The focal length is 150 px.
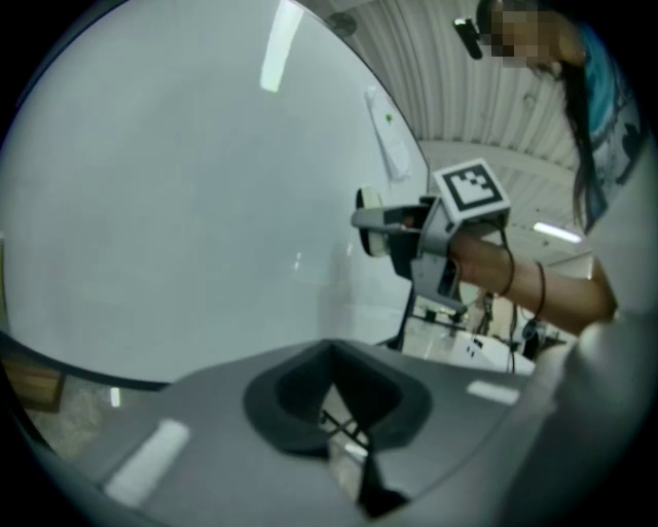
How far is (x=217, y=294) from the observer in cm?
16.9

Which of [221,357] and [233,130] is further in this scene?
[221,357]

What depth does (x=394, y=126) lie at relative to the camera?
407mm

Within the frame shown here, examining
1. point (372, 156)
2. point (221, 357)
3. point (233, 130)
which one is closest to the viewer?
point (233, 130)

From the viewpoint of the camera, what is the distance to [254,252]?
0.640 feet

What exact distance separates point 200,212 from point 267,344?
0.212 m

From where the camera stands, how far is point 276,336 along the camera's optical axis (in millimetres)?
233

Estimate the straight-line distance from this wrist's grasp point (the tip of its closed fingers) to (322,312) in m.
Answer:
0.190

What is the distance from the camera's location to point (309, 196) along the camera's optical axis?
9.40 inches

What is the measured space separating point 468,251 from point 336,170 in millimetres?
252

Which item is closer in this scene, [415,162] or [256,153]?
[256,153]

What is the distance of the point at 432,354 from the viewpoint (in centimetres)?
265.4

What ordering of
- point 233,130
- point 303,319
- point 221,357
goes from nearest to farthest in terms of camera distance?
point 233,130 → point 221,357 → point 303,319

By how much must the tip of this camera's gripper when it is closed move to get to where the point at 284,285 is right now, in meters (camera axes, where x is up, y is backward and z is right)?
(0.018, -0.121, -0.078)

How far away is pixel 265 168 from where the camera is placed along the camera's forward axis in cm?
18.5

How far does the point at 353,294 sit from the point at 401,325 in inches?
18.47

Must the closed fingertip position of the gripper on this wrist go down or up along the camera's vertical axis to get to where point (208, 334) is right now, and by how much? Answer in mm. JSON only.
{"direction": "down", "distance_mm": 40}

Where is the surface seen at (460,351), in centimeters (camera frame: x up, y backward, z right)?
(-139.7, -181.6, 204.6)

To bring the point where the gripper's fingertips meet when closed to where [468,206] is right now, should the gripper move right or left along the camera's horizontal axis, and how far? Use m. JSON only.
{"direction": "right", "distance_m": 0.127}

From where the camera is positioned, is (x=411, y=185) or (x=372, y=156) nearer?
(x=372, y=156)

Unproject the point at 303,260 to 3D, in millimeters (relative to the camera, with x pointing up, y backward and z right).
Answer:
(3, -249, -43)

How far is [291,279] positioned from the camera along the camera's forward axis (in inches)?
9.39

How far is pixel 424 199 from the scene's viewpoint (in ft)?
0.512

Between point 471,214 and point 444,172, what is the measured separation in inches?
2.31

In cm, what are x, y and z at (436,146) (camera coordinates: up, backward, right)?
(143.6, -142.1, 131.2)

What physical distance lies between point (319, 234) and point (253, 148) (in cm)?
16.4

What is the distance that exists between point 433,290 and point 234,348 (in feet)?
0.889
